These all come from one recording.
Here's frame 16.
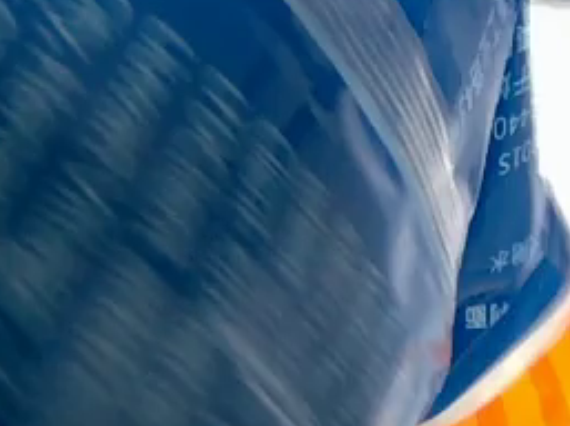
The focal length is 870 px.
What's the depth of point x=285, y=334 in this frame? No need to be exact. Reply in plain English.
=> Estimated at 8 cm.
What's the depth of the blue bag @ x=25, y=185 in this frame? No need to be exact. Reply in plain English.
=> Somewhere near 7 cm.
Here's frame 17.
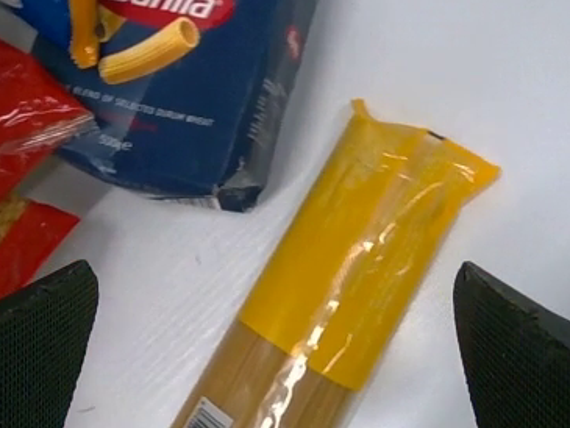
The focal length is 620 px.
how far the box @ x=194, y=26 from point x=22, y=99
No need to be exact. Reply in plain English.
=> The distance is about 10 cm.
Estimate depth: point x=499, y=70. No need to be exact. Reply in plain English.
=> About 36 cm.
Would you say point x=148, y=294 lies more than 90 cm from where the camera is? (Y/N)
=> N.
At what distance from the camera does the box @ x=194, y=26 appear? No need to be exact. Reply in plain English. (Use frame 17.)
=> The camera is 34 cm from the box @ x=194, y=26.
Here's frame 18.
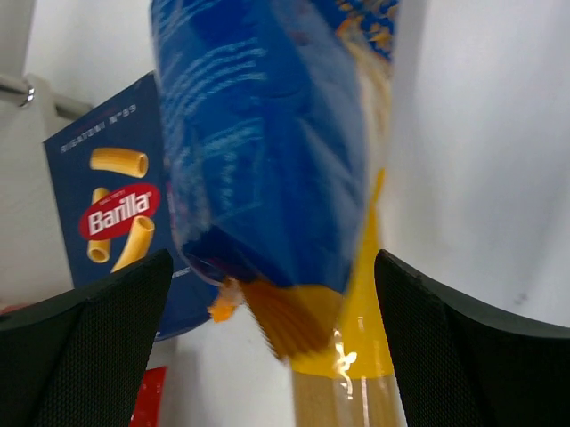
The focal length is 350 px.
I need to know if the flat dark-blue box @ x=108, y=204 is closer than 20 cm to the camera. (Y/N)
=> N.
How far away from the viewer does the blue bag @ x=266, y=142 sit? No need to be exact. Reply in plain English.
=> Its depth is about 12 cm.
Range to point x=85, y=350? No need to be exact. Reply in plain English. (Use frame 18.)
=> Approximately 8 cm.
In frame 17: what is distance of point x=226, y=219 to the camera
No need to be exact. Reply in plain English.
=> Roughly 39 cm from the viewpoint.
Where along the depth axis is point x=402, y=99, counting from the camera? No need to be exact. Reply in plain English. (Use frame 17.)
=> 37 cm, roughly.
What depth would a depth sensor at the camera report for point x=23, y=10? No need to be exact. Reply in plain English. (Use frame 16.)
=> Looks like 7 cm.
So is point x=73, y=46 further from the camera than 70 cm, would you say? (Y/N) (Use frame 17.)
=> N.
